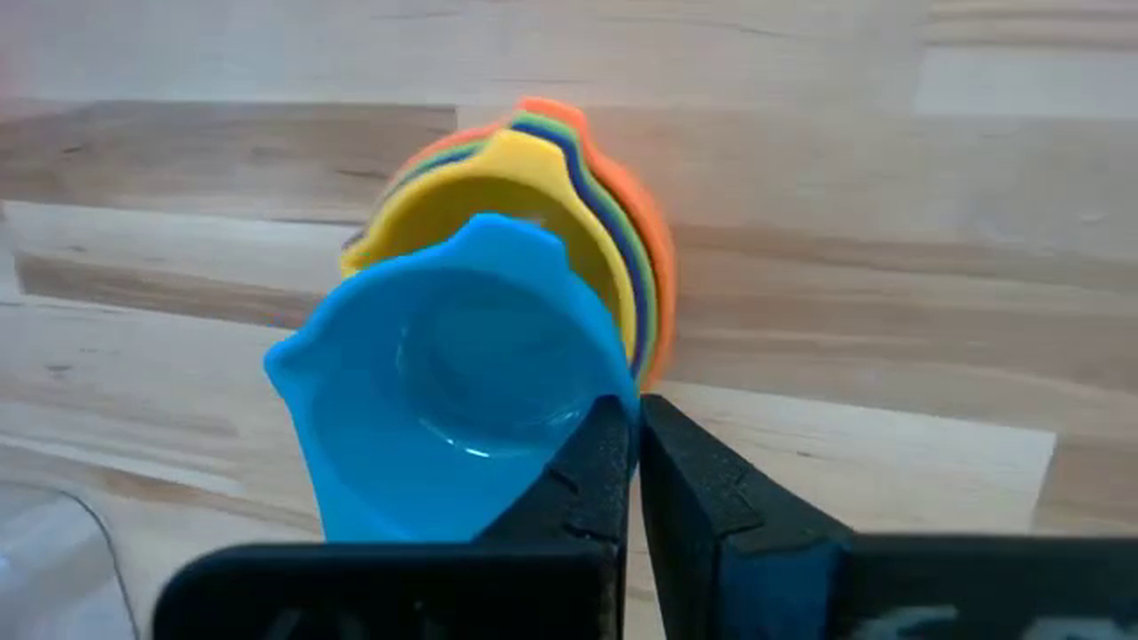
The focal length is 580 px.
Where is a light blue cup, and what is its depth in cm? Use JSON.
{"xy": [445, 370], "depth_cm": 13.4}
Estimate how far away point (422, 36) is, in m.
0.19
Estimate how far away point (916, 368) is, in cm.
17.8
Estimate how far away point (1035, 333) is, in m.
0.17
